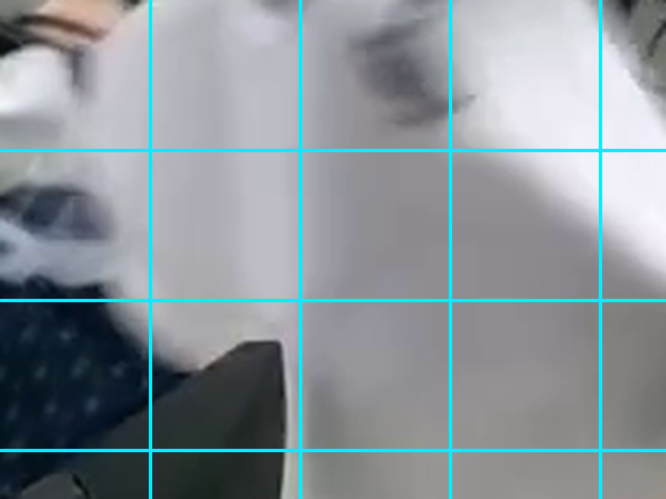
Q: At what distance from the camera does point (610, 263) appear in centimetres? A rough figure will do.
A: 9 centimeters.
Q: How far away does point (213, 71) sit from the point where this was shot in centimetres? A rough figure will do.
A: 11 centimeters.
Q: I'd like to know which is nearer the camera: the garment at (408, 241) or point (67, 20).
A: The garment at (408, 241).
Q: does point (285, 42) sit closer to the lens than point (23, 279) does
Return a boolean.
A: True
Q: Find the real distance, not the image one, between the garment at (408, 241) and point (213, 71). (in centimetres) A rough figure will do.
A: 3 centimeters.
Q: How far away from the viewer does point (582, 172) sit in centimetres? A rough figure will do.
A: 9 centimeters.
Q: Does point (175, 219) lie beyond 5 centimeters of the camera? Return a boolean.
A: True
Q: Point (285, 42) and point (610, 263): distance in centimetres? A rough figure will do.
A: 4 centimeters.
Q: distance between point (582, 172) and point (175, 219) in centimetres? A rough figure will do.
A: 5 centimeters.
